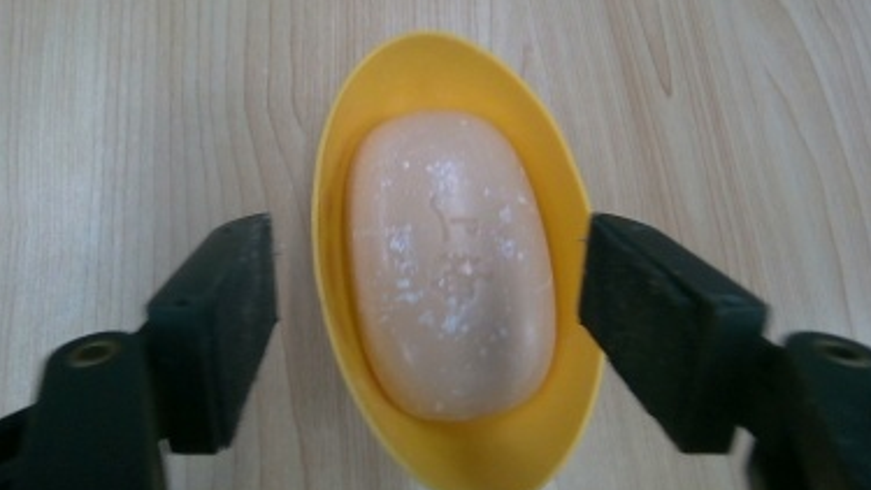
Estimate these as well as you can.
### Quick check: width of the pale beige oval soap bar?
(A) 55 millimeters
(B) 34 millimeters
(A) 55 millimeters

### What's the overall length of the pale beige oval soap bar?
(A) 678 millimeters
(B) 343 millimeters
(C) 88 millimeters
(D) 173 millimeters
(C) 88 millimeters

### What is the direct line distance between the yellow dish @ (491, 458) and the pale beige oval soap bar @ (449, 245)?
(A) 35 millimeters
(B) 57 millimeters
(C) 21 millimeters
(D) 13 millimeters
(B) 57 millimeters

